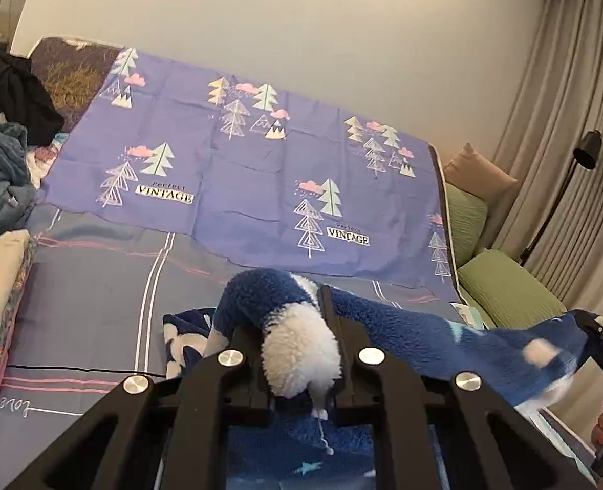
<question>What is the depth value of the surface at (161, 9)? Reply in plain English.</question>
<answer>From the lens, the surface at (161, 9) is about 953 millimeters away.</answer>
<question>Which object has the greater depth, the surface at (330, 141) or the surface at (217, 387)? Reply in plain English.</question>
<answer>When the surface at (330, 141) and the surface at (217, 387) are compared by camera distance, the farther is the surface at (330, 141).</answer>
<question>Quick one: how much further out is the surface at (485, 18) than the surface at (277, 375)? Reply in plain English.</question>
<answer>The camera's distance to the surface at (485, 18) is greater than its distance to the surface at (277, 375) by 1101 millimeters.</answer>
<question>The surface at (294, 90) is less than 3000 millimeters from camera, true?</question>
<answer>yes</answer>
